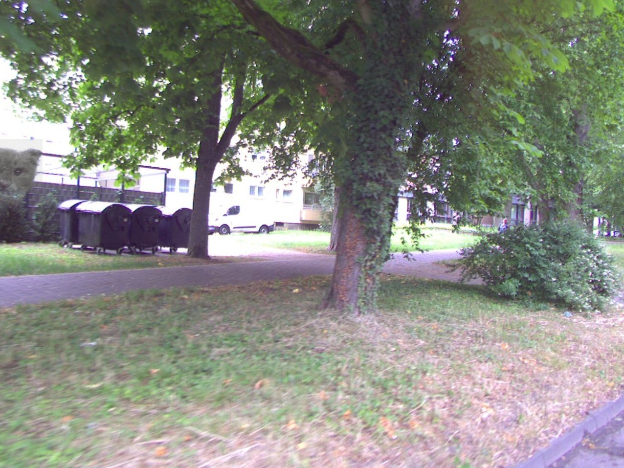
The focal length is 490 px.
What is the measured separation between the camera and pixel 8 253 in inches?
433

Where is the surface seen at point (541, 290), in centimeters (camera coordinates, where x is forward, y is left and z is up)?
(887, -394, -94)

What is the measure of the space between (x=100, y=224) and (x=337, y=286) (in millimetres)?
9288

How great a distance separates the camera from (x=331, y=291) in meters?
5.87

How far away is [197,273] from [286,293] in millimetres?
2911

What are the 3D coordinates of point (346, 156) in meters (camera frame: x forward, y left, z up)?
(5.58, -0.38, 0.85)

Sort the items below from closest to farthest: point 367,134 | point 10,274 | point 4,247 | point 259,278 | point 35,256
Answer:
point 367,134 → point 10,274 → point 259,278 → point 35,256 → point 4,247

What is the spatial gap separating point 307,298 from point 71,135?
859 cm

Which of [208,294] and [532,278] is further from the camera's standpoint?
[532,278]

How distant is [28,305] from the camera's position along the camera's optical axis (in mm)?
5725

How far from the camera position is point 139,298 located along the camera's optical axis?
684 cm

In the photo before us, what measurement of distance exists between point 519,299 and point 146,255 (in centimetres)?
980

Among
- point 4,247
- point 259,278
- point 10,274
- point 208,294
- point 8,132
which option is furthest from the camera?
point 8,132

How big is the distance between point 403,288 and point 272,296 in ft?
9.56

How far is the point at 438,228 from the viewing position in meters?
48.1

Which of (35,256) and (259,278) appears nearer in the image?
(259,278)

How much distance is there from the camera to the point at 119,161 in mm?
13367

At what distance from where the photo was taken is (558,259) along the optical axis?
893 cm

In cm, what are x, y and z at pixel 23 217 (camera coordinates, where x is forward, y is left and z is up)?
(1480, 929, 51)

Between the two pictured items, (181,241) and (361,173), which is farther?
(181,241)

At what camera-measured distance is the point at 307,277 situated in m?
10.3

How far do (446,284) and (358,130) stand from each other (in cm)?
572

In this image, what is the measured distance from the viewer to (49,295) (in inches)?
266
